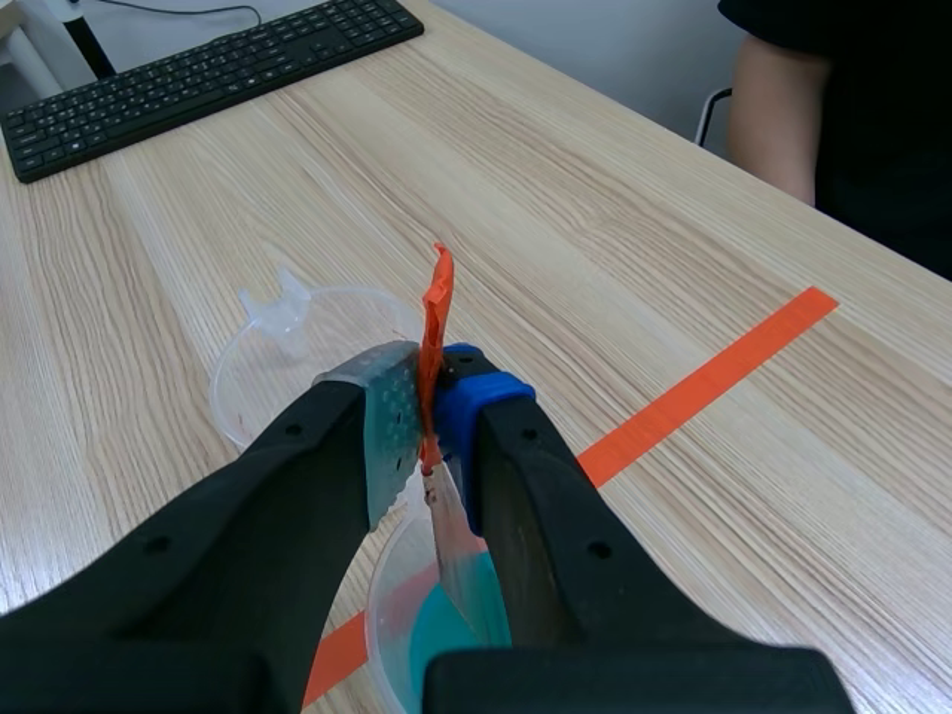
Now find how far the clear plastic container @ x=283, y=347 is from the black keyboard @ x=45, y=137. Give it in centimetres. 45.3
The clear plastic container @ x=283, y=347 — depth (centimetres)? 28.8
